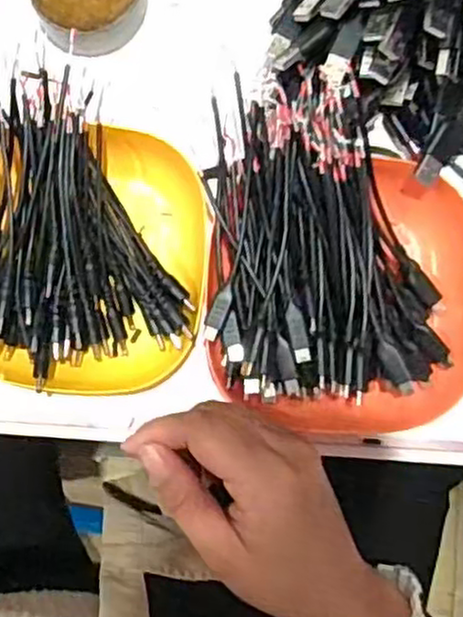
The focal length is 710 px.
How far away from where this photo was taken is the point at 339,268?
36.9cm

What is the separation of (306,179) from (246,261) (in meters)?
0.050

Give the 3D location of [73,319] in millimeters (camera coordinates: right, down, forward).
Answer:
(-85, 6, 371)

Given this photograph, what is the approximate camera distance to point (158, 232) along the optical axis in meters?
0.396

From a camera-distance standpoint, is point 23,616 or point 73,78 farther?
point 73,78

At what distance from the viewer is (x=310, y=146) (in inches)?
14.25

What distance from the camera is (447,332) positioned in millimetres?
389

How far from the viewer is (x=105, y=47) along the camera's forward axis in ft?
1.343

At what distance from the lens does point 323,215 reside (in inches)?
14.43

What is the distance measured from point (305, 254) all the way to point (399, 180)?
7.4 cm

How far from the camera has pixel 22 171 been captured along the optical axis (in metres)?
0.367

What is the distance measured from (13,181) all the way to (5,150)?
0.017 meters

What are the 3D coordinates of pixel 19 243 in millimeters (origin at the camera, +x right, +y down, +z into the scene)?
(-114, -35, 369)

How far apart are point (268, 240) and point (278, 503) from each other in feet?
0.430

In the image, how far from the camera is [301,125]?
14.23 inches

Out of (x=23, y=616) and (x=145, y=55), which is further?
(x=145, y=55)

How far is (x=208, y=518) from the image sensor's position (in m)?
0.322

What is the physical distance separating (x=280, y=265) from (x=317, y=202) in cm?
3.6

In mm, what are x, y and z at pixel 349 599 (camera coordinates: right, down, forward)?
(53, 135, 335)

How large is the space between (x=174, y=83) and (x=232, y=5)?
0.178ft
